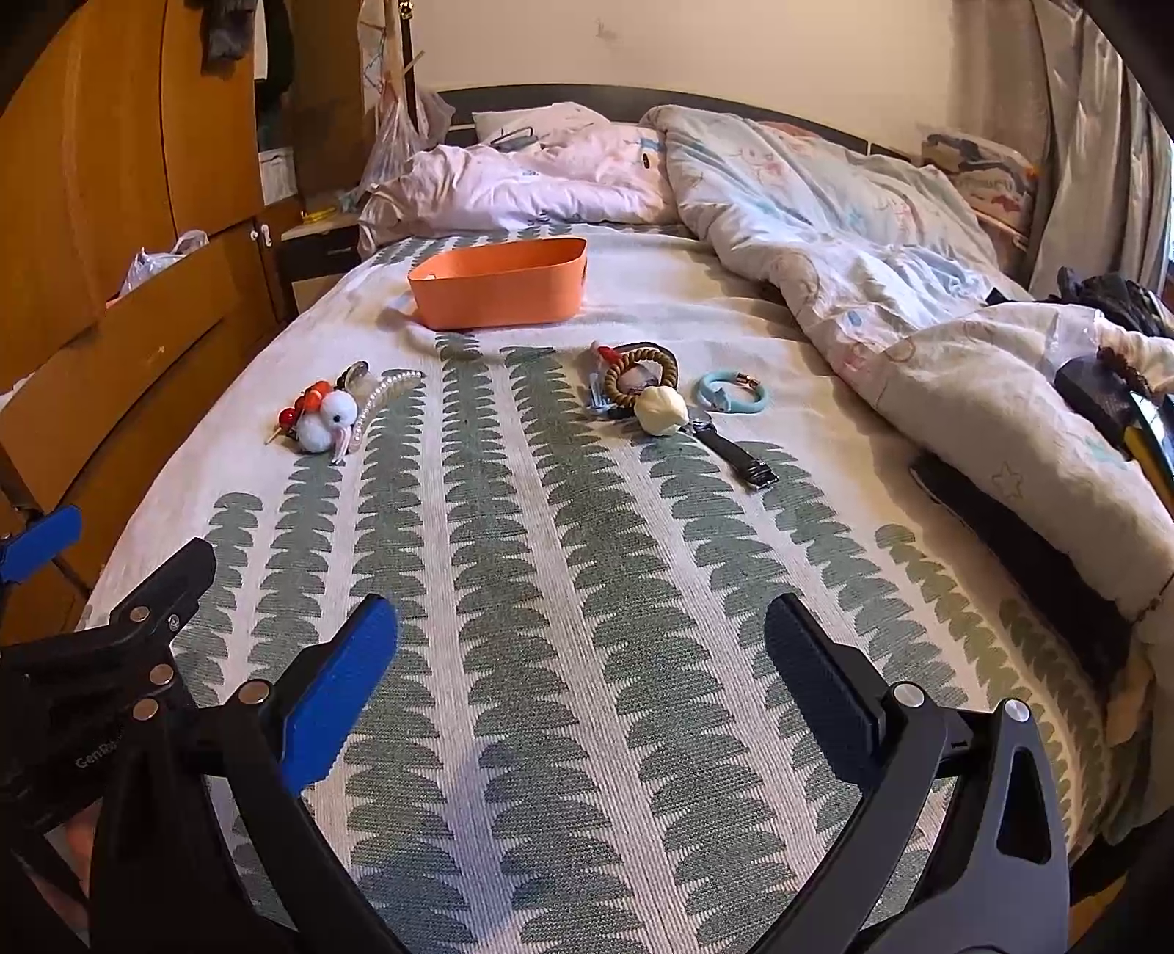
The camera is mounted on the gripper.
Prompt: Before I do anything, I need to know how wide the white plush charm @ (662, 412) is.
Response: 1.3 in

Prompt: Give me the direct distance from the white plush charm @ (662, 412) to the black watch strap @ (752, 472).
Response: 2.7 in

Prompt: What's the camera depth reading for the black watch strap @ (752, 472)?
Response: 10.8 in

